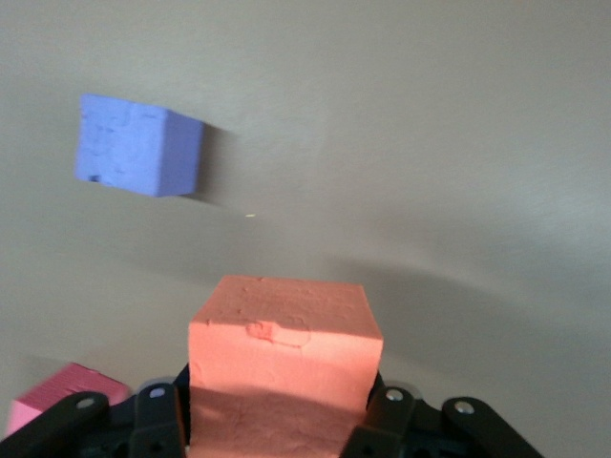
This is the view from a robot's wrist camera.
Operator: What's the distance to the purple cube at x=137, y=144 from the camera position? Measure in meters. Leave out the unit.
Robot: 0.24
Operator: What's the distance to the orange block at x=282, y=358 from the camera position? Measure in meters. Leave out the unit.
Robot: 0.12
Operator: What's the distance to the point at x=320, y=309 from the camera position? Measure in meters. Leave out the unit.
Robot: 0.14
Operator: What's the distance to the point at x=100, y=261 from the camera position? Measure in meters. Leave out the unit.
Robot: 0.33
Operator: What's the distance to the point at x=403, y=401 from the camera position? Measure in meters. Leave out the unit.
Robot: 0.11
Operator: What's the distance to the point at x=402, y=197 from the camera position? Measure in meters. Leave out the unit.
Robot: 0.28
